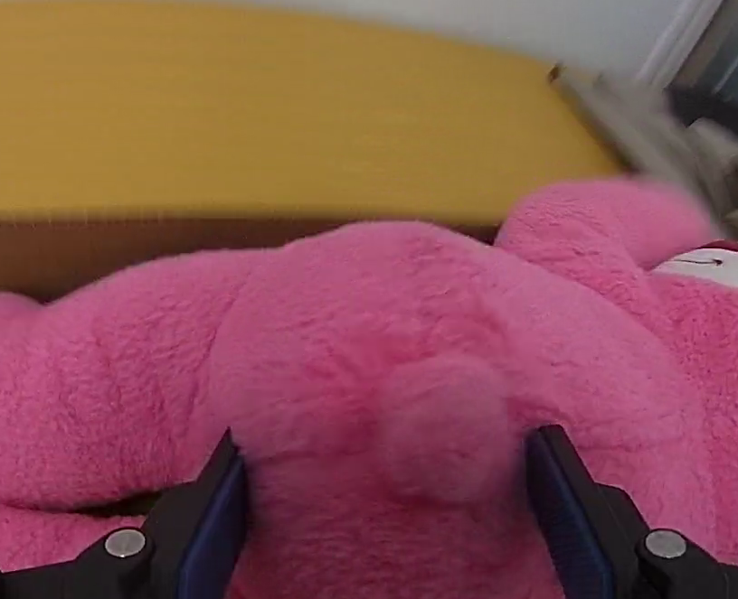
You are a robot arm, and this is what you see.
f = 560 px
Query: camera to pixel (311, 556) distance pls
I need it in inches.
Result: Roughly 4.1 in
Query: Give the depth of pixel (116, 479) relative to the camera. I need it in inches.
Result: Roughly 6.0 in
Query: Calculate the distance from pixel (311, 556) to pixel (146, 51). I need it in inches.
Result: Roughly 17.6 in
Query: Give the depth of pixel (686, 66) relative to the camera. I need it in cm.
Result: Roughly 72.1 cm
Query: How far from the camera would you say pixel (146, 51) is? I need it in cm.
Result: Roughly 41.6 cm
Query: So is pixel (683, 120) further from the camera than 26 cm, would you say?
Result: Yes
